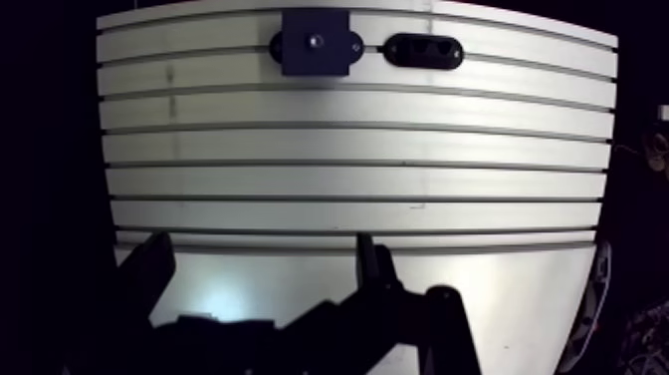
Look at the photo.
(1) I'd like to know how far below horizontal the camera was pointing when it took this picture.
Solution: 75°
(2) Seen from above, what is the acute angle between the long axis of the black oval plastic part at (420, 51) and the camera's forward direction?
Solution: 89°
